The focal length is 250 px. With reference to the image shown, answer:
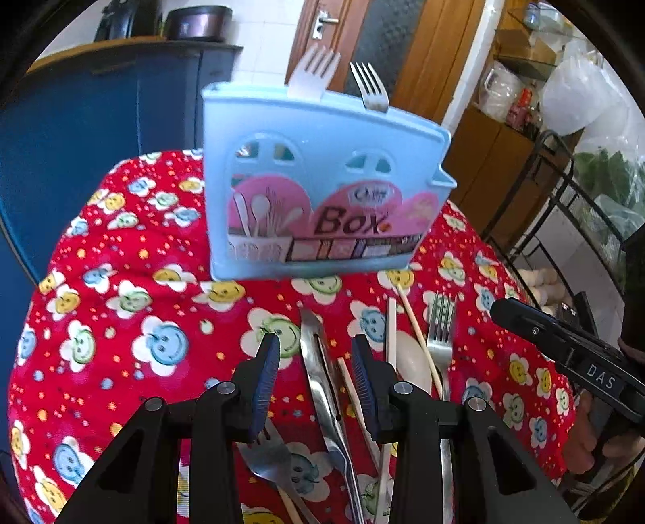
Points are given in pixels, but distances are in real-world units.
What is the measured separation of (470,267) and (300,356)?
22.2 centimetres

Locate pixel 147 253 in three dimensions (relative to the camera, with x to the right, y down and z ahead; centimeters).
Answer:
(-15.4, -2.0, 18.7)

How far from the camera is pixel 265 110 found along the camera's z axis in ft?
0.323

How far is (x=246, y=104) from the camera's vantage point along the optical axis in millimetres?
94

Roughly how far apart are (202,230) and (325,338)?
15.4 cm

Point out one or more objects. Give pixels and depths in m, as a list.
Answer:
- blue utensil box (323, 181): 0.135 m

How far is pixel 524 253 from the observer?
1.651 ft

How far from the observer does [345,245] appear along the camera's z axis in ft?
0.598

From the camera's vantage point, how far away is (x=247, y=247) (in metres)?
0.162

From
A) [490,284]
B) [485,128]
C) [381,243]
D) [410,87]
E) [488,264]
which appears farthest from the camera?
[410,87]

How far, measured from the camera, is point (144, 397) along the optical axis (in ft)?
0.358

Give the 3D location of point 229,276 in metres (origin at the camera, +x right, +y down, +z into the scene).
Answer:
(-0.067, 0.000, 0.182)

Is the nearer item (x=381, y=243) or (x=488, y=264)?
(x=381, y=243)

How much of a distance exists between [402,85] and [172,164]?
1.241 m

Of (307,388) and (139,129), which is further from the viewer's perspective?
(139,129)

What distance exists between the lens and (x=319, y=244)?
0.173 m

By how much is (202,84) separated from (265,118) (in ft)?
3.342

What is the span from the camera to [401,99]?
1.012 meters
